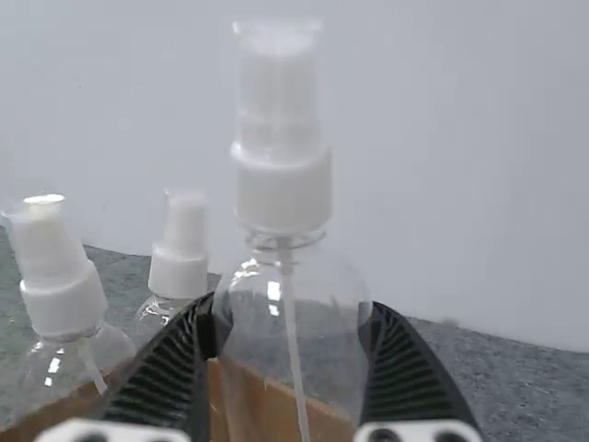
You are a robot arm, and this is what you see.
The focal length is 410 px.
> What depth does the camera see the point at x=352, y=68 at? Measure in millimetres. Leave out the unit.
337
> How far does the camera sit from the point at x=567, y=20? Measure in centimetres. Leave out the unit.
29.3
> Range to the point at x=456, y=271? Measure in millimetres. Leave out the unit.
361
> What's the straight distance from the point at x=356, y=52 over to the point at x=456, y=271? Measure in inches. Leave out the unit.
8.0
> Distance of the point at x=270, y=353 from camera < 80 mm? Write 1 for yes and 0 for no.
0
